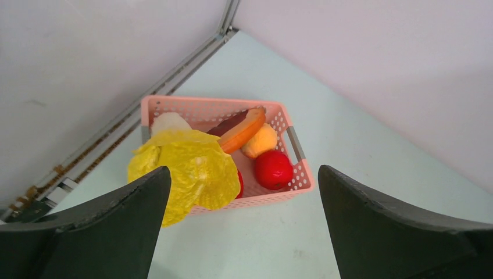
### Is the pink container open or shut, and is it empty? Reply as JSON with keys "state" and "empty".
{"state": "open", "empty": false}

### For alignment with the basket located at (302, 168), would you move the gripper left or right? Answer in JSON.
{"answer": "right"}

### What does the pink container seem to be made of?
Probably plastic

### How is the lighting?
The scene is brightly and fairly evenly lit.

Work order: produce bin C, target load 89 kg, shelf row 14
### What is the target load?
The target load for produce bin C is 89 kg.

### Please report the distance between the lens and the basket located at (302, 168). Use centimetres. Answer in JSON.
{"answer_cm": 48.7}

